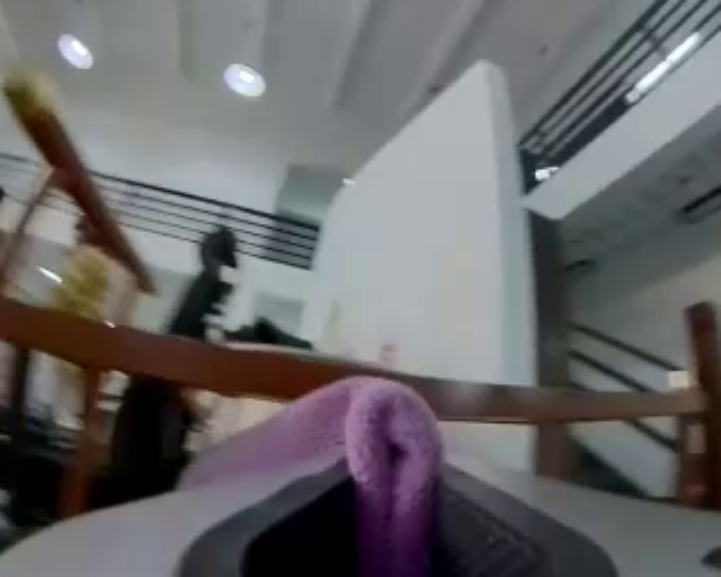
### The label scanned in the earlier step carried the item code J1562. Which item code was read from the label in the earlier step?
J1562

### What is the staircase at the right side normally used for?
It is used for walking between the floors of a building.

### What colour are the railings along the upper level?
Black

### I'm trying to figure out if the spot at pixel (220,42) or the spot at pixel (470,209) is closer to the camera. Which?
The spot at pixel (470,209).

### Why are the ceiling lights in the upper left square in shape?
They are not square; they are round.

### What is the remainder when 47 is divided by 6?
The remainder is 5.

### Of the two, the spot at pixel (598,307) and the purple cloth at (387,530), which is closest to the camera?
The purple cloth at (387,530).

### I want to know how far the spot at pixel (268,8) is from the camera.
Approx. 13 feet.

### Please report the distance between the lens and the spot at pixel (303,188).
Approx. 19 feet.

